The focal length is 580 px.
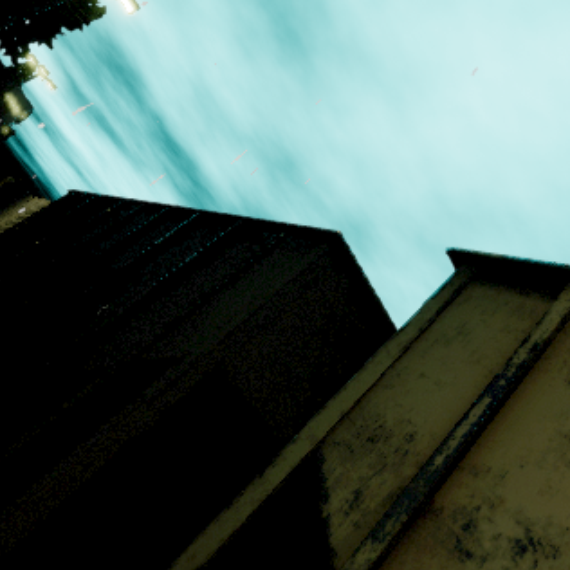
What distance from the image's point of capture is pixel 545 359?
6.90 feet

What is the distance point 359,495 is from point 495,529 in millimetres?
530

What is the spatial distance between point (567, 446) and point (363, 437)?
0.80 metres

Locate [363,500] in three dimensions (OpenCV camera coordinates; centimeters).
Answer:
(30, 71, 214)

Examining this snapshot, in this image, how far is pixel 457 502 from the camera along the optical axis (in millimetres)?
1899

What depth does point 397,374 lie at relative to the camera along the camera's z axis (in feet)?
8.32

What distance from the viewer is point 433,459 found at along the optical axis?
6.65 feet

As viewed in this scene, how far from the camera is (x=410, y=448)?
2.18 m

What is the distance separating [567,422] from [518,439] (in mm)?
167

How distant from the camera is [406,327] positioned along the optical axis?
8.96ft

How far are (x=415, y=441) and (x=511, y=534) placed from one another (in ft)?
1.72

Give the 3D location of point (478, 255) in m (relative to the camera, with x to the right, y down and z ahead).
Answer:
(0.96, -0.14, 2.71)

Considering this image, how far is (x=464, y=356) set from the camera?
237cm

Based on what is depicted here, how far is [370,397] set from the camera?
252 centimetres

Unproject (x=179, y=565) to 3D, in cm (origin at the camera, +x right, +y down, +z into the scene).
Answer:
(-33, 97, 241)

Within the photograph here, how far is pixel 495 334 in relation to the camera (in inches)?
93.0
